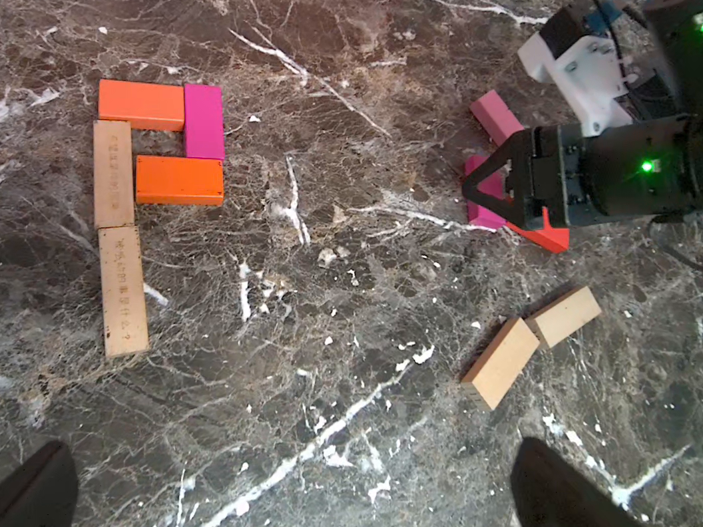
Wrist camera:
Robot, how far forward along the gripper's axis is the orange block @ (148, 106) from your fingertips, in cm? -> About 26.4 cm, forward only.
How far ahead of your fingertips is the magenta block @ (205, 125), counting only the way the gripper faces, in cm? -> About 26.7 cm, forward only.
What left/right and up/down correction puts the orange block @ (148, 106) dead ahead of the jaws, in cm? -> 10.4 cm left and 0.2 cm up in the tool frame.
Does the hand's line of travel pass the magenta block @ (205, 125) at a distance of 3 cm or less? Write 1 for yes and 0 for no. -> 0
